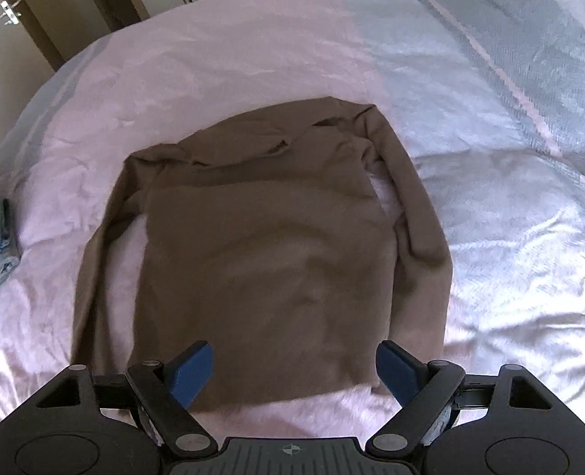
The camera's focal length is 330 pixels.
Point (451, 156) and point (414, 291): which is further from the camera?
Point (451, 156)
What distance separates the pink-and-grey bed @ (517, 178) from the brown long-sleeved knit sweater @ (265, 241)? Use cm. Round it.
35 centimeters
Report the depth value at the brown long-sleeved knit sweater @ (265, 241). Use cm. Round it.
41 centimeters
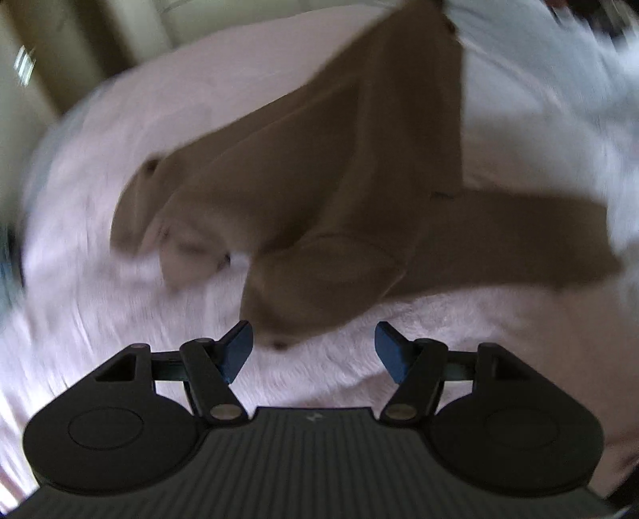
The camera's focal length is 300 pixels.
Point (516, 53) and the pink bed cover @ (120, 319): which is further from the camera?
Point (516, 53)
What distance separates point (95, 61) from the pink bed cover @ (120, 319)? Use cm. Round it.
302 centimeters
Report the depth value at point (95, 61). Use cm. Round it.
172 centimeters
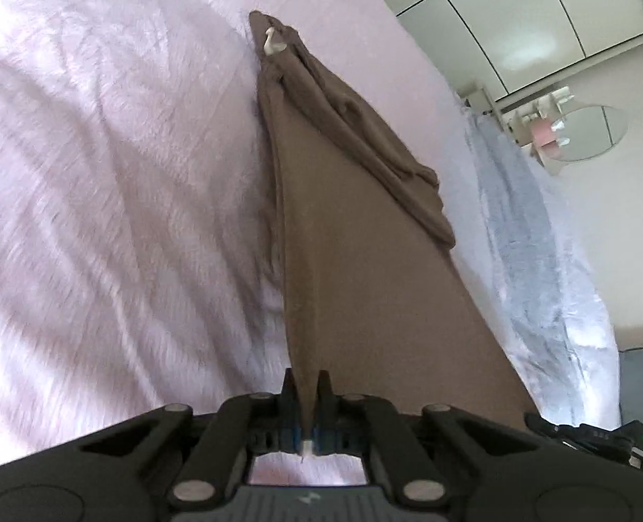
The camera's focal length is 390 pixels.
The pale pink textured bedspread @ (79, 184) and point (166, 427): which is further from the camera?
The pale pink textured bedspread @ (79, 184)
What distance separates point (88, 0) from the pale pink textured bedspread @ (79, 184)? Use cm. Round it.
17 centimeters
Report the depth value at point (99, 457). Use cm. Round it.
6 centimeters
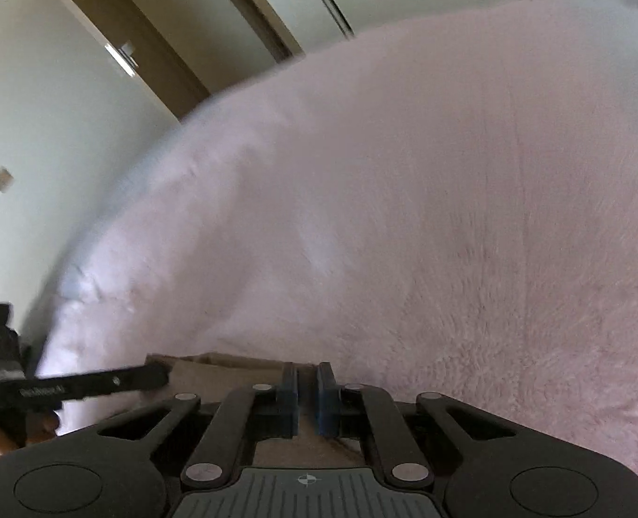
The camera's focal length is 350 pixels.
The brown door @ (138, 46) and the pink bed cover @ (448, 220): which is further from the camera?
The brown door
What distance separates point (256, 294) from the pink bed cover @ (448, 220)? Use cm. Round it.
15 centimeters
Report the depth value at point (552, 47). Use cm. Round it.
28 centimeters
